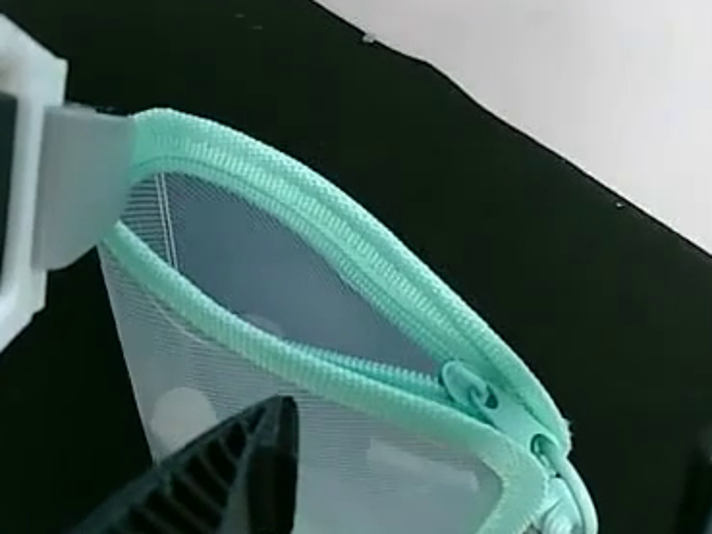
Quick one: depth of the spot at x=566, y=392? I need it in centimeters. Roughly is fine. 42
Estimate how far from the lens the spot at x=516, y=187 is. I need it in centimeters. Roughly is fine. 49
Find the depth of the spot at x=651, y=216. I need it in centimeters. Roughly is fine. 49
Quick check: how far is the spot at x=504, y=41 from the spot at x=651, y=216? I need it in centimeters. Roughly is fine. 13
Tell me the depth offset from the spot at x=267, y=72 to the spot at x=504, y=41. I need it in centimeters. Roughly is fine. -7
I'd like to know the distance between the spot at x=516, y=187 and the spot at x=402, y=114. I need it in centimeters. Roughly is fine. 8
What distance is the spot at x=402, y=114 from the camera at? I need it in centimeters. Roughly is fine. 52
